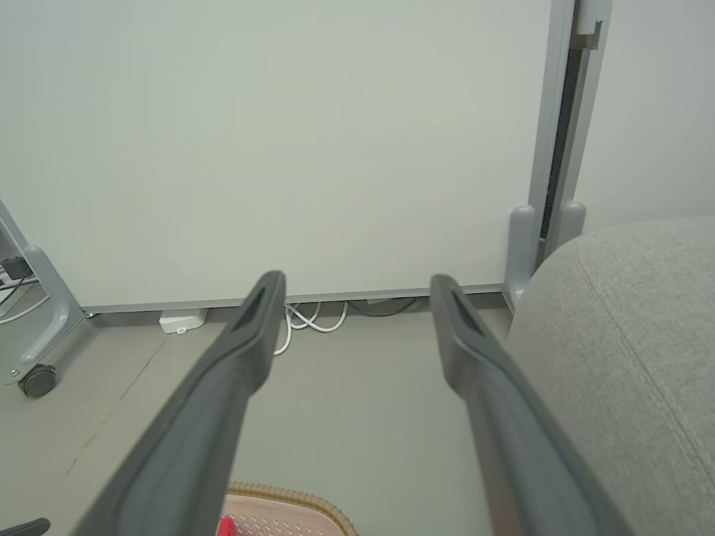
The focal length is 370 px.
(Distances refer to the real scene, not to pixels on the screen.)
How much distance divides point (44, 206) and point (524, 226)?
0.881m

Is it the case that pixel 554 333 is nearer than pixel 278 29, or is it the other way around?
pixel 554 333

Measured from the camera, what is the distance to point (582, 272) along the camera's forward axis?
1.011 feet

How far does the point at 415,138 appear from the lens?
55.4 centimetres

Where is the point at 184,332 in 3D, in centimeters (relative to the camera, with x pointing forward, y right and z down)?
(81.6, -39.0, 14.5)

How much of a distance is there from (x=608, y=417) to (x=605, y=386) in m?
0.020

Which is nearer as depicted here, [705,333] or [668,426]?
[668,426]

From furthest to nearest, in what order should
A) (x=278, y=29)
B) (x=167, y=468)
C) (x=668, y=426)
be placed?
(x=278, y=29), (x=668, y=426), (x=167, y=468)

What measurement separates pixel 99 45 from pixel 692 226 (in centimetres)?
75.6

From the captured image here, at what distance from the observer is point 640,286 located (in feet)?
0.856

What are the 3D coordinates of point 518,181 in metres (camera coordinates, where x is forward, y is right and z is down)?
(0.582, 0.261, -0.141)

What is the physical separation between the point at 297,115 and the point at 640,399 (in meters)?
0.527

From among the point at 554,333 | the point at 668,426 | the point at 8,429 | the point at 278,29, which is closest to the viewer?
the point at 668,426

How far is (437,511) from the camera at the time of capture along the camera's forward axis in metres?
0.461

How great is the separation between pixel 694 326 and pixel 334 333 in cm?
60.9

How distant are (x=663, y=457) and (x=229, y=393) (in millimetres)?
227

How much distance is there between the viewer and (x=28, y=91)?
552 mm

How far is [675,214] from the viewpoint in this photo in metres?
0.592

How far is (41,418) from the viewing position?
65.8cm

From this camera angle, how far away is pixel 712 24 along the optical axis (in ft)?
1.426

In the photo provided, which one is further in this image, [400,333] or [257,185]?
[400,333]

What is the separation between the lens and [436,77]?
1.658 ft

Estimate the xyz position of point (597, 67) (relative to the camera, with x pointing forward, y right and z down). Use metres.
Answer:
(0.482, 0.331, -0.277)
